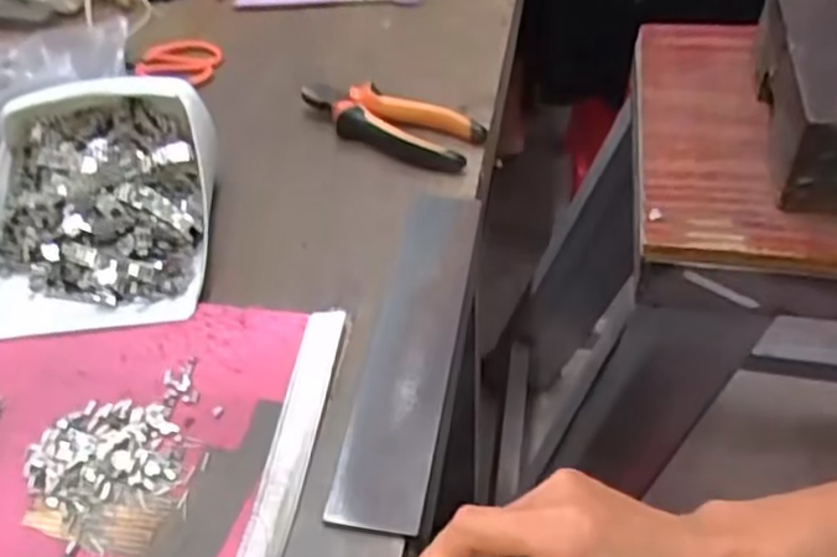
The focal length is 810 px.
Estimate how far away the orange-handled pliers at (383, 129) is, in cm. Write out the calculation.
Edges: (301, 89), (483, 143)
Real size parallel to the image plane ≈ 14.9 cm
Size in the image = √((483 − 301)² + (143 − 89)²) = 190 px
Distance from the camera = focal length × real size / size in the image = 810 × 14.9 / 190 = 63.5 cm
